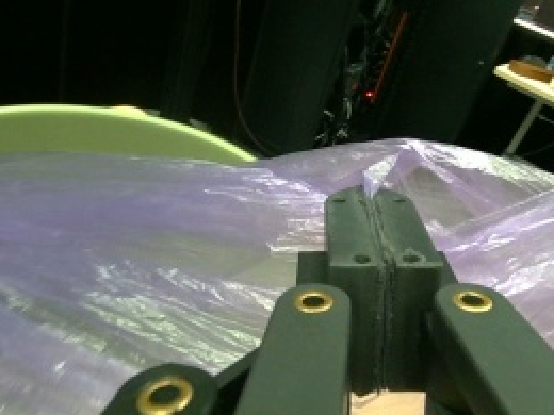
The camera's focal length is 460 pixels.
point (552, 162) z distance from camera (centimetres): 181
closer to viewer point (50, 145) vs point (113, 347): point (113, 347)
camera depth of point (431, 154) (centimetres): 17
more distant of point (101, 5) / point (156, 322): point (101, 5)
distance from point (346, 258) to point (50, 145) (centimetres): 26
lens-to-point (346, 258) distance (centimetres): 8
